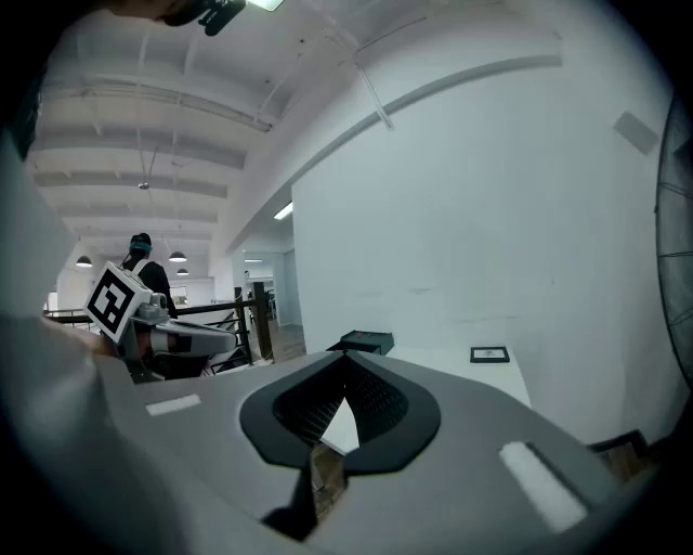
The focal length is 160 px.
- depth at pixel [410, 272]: 734 mm
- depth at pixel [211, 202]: 3415 mm
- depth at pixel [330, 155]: 1048 mm
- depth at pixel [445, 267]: 634 mm
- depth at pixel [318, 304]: 1155 mm
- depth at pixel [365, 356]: 97 mm
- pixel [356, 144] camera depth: 897 mm
